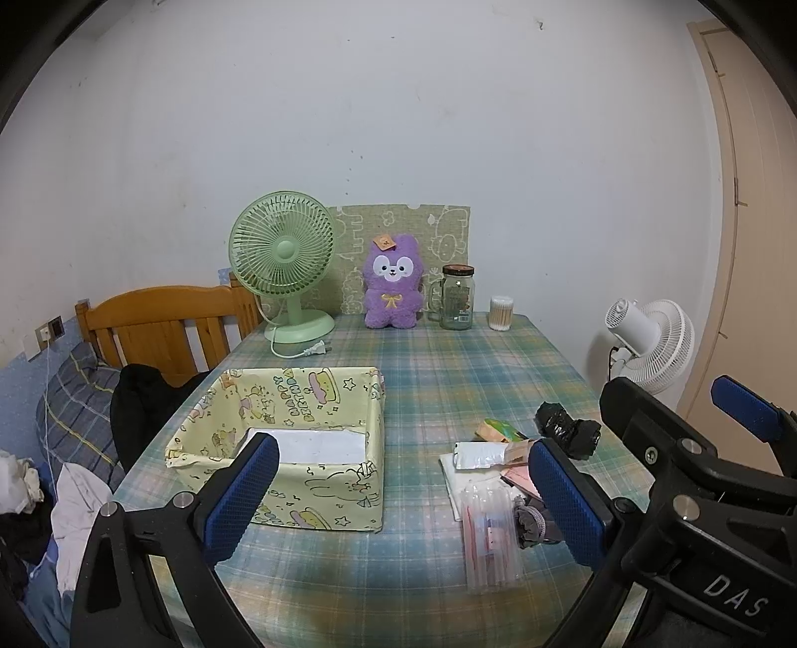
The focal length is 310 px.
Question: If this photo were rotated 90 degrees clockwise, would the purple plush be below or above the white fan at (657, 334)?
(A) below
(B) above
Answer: (B)

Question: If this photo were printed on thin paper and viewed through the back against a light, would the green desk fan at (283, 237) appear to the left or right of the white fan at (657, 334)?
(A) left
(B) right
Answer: (B)

